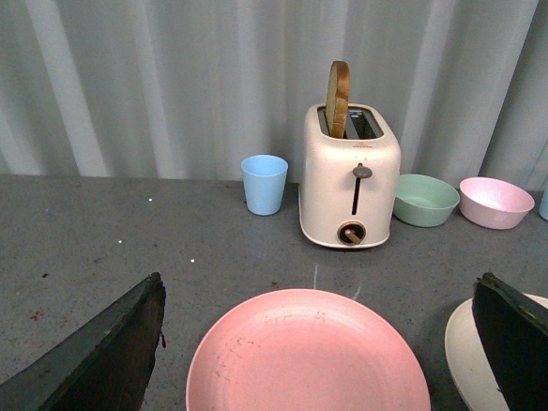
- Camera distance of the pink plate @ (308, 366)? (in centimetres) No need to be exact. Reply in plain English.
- Looking through the camera, the pink plate @ (308, 366) is about 40 cm away.
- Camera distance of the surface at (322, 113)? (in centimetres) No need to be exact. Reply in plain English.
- Looking through the camera, the surface at (322, 113) is about 62 cm away.
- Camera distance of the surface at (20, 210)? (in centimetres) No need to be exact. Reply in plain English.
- Looking through the camera, the surface at (20, 210) is about 65 cm away.
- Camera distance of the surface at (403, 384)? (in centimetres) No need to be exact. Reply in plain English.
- Looking through the camera, the surface at (403, 384) is about 37 cm away.
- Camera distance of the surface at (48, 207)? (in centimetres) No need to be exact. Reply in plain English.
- Looking through the camera, the surface at (48, 207) is about 66 cm away.
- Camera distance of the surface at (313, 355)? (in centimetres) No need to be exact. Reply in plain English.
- Looking through the camera, the surface at (313, 355) is about 41 cm away.
